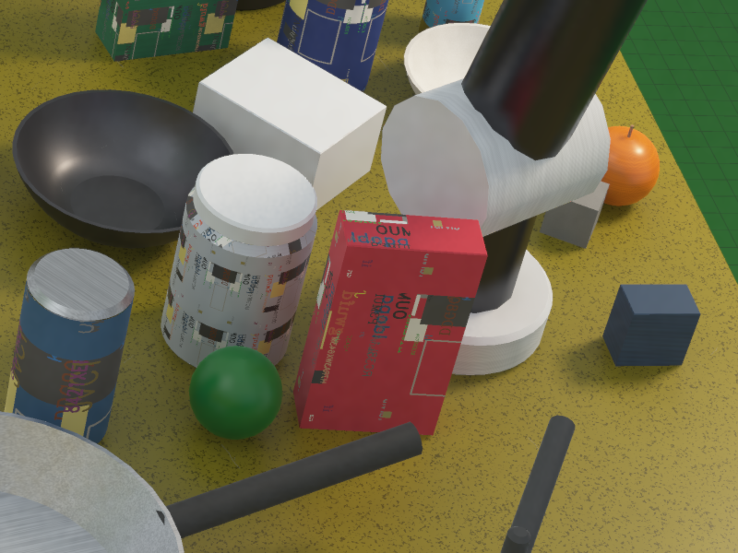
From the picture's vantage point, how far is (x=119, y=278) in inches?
67.28

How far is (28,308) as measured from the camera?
5.565 feet

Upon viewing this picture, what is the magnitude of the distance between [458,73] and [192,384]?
47.4 centimetres

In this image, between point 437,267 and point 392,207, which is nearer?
point 437,267

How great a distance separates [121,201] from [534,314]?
0.988ft

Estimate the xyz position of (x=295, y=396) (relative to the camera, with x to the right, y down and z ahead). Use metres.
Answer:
(-0.048, 0.079, 1.837)

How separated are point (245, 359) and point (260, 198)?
0.10 metres

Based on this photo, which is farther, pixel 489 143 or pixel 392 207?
pixel 392 207

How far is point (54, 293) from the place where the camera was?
1686 mm

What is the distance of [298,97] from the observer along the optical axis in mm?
1996

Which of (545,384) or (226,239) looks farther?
(545,384)

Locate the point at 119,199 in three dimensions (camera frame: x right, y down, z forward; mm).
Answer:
(-175, -54, 1957)

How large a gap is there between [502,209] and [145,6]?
0.40 meters

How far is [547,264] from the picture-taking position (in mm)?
2007

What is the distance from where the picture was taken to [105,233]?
1871 millimetres

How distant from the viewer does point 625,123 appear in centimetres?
216.3

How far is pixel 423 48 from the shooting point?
2135mm
